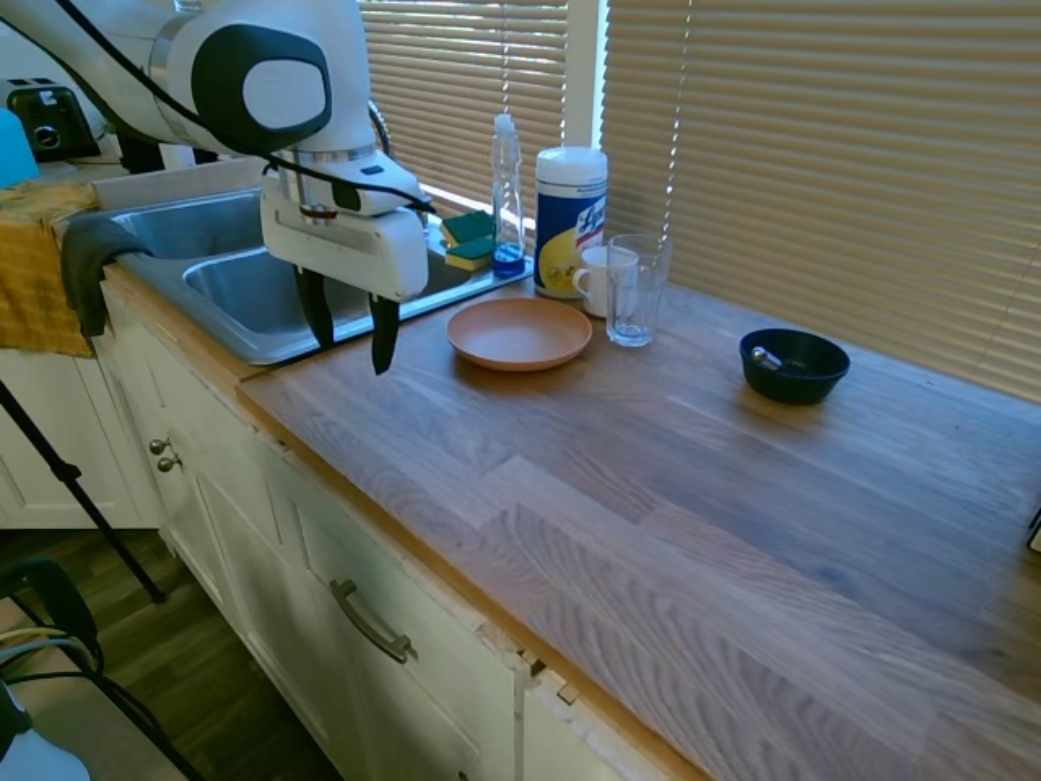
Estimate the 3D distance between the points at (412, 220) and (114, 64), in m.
0.237
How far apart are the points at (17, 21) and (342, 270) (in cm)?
27.7
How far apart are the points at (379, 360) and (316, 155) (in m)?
0.201
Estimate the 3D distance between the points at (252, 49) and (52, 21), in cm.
13.7
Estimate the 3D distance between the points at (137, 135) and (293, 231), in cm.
14.8
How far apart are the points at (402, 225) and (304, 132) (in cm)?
10.5
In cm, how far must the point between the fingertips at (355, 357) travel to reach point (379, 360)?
5.3
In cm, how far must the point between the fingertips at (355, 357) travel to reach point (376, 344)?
6.2
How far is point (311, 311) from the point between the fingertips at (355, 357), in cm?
6.5
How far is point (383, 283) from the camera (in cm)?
57.6
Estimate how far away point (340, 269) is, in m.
0.603
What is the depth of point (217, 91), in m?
0.427
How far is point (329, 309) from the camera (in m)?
0.686
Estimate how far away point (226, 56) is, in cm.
42.3
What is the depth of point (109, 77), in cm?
46.6
